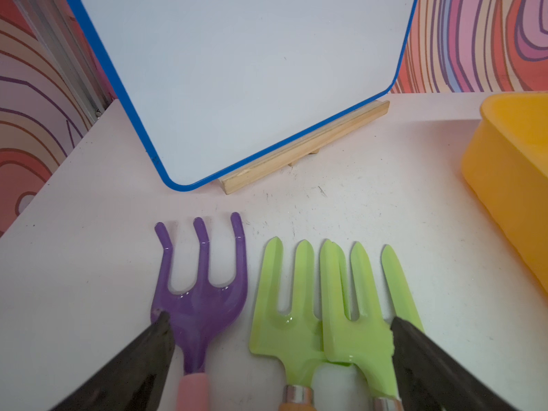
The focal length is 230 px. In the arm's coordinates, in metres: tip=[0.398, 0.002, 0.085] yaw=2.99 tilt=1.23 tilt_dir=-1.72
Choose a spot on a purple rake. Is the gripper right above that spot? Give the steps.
Purple rake: at (200, 307)
Spot straight below the gripper: (278, 372)
Gap right in the image ~ -0.057 m
Gap up in the image ~ 0.037 m
Image right, in the arm's axes = (cos(yaw), sin(yaw)) = (cos(2.99), sin(2.99)) = (-0.989, 0.151)
Image up, in the arm's axes = (-sin(yaw), cos(yaw)) = (-0.151, -0.989)
Move = gap right * image right + gap up * image up = -0.057 * (-0.989, 0.151) + 0.037 * (-0.151, -0.989) = (0.051, -0.045) m
Target = tip + move = (0.398, 0.002) + (0.051, -0.045) = (0.449, -0.043) m
Length of the move = sqrt(0.051**2 + (-0.045)**2) = 0.068 m
Lined up (within 0.02 m)? 0.068 >= 0.02, so no
